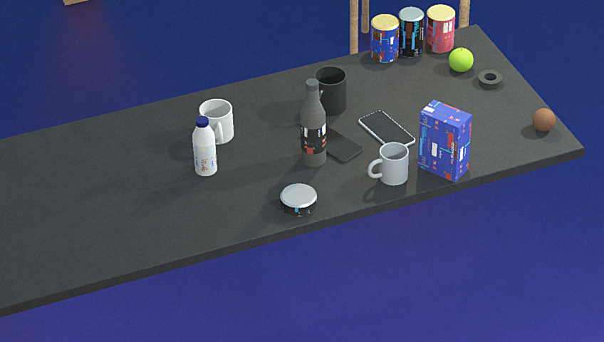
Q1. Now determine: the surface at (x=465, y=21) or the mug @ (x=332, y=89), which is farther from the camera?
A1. For the surface at (x=465, y=21) versus the mug @ (x=332, y=89), the deeper object is the surface at (x=465, y=21).

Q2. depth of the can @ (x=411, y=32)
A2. By my estimate, the can @ (x=411, y=32) is 366 centimetres from the camera.

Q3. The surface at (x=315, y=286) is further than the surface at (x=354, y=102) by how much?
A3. The front-to-back separation from the surface at (x=354, y=102) back to the surface at (x=315, y=286) is 79 centimetres.

